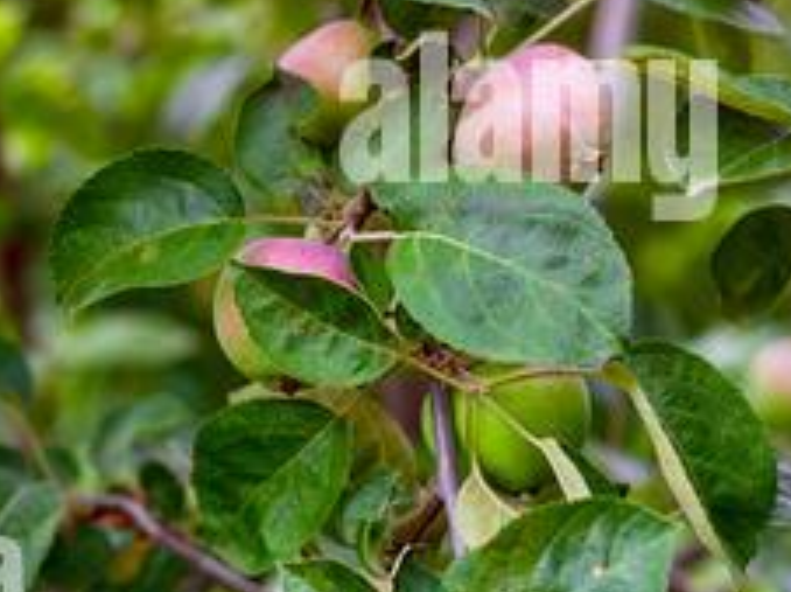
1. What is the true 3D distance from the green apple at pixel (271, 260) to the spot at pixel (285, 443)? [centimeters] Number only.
5.5
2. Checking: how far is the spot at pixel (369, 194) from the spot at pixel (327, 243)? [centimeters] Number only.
2.0
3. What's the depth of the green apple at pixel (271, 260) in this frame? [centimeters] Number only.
92.2
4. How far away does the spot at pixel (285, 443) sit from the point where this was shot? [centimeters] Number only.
91.1
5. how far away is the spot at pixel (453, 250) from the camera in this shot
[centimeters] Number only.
88.8
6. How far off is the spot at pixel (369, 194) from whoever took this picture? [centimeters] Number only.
93.9
